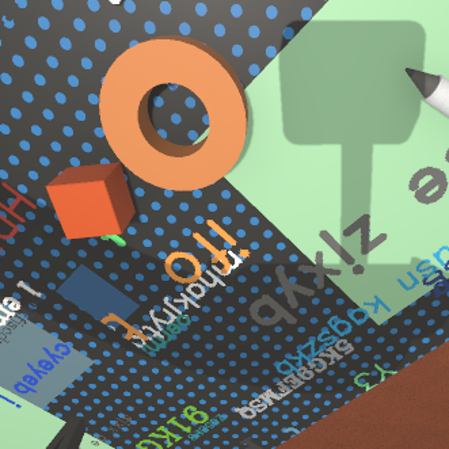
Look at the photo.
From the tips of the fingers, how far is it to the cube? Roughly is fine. 15 centimeters
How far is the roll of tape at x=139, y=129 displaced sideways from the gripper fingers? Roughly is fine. left: 6 centimeters
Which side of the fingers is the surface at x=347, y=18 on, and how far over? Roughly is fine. right: 3 centimeters
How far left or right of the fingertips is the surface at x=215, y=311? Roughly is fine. left: 4 centimeters
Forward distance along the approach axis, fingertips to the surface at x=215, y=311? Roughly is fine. 15 centimeters
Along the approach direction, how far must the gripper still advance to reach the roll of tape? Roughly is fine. 13 centimeters
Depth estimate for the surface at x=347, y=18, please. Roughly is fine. 20 centimeters
